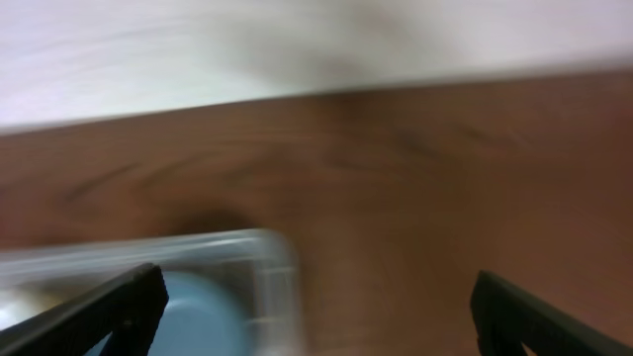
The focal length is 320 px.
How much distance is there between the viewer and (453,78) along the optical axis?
42.2 centimetres

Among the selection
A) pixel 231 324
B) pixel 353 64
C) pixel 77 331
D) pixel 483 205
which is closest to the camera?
pixel 77 331

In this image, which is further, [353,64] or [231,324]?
[353,64]

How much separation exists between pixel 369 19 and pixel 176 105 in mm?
267

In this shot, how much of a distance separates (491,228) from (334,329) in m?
0.215

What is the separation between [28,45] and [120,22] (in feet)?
0.372

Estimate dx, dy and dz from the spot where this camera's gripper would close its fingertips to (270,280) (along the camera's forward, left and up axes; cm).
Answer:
(27.2, 4.9, -8.4)

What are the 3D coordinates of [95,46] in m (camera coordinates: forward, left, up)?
(0.372, 0.256, 0.152)

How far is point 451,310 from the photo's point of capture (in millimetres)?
355

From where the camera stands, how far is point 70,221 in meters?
0.389

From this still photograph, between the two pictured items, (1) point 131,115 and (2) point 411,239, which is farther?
(1) point 131,115

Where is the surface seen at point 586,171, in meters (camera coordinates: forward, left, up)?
(0.389, -0.333, 0.006)

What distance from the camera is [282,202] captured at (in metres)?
0.389

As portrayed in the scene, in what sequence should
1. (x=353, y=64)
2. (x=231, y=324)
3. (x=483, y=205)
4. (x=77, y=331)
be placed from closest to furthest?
(x=77, y=331), (x=231, y=324), (x=483, y=205), (x=353, y=64)

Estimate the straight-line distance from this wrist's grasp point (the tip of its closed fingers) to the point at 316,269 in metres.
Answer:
0.284

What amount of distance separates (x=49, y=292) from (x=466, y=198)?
0.499m

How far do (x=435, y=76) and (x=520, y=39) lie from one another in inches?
4.64

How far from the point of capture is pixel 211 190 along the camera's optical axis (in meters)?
0.394

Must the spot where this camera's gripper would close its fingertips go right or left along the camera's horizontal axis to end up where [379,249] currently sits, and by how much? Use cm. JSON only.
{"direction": "right", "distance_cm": 7.7}

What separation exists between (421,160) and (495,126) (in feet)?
0.351

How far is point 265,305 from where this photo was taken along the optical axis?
36.0cm

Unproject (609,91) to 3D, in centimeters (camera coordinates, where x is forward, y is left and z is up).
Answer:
(41.3, -38.4, 11.1)

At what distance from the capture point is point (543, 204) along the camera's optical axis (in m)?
0.380

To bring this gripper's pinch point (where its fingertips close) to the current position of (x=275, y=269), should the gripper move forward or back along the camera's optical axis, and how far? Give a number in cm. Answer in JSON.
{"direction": "forward", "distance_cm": 27.5}

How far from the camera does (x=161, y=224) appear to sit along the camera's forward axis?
1.264 ft

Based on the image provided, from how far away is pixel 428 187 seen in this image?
1.276 ft

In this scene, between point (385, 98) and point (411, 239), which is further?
point (385, 98)
